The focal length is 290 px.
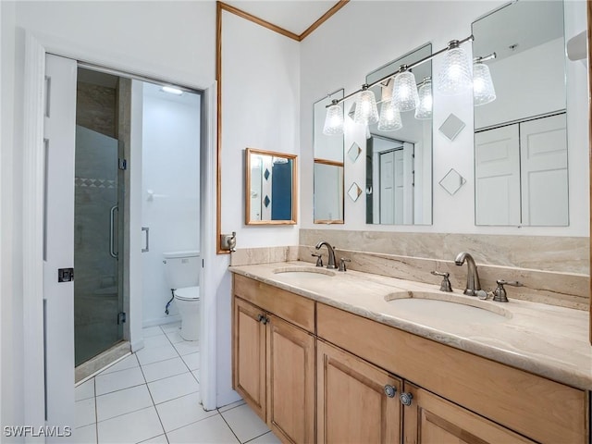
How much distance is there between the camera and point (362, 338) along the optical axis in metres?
1.03

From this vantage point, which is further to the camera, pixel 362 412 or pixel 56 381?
pixel 56 381

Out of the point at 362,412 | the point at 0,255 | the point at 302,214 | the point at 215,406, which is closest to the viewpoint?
the point at 362,412

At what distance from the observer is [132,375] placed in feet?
7.28

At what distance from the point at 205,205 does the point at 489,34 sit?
167 centimetres

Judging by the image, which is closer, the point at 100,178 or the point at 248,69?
the point at 248,69

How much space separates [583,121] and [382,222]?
0.91m

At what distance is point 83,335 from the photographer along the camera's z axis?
233 centimetres

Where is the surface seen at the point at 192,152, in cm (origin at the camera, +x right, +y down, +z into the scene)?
(-122, -83, 348)

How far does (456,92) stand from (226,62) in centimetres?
143

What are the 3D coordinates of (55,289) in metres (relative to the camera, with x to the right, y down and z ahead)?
(-1.23, 0.34, 1.51)

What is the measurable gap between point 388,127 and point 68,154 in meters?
1.72

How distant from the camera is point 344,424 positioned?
1.10m

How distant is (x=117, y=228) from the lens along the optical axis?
2.67 m

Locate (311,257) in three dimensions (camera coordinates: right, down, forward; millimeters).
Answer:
(111, 258, 2129)

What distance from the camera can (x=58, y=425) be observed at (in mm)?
1513

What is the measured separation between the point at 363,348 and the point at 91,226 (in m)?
2.45

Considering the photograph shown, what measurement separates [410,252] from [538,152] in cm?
68

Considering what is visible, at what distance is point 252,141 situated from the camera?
6.75ft

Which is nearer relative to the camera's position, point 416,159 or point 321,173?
point 416,159

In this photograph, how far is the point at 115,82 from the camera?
2.78 meters

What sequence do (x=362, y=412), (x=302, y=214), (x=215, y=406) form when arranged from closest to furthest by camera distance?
(x=362, y=412) < (x=215, y=406) < (x=302, y=214)

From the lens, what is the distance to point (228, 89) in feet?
6.42
